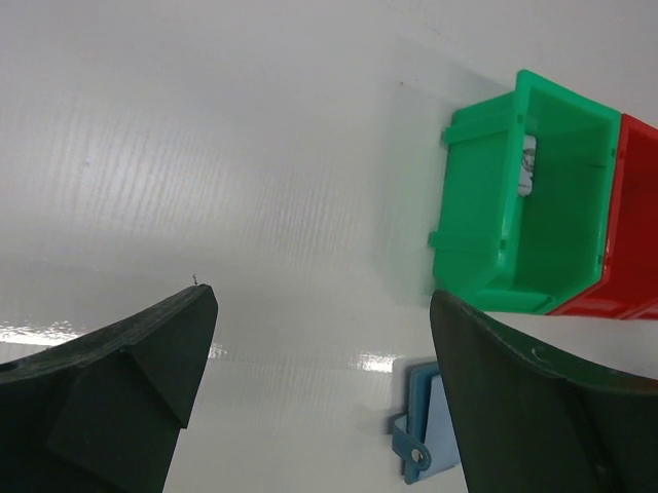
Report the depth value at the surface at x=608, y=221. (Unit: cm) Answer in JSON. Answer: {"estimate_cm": 33}
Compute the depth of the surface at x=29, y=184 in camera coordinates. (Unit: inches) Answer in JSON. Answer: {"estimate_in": 9}
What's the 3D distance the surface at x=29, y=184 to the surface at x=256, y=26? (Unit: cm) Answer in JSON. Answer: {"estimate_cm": 17}
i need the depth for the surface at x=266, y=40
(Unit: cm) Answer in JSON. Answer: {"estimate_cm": 28}
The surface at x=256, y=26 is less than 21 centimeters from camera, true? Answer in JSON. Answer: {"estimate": false}
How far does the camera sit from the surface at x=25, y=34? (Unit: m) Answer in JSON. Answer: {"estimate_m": 0.22}
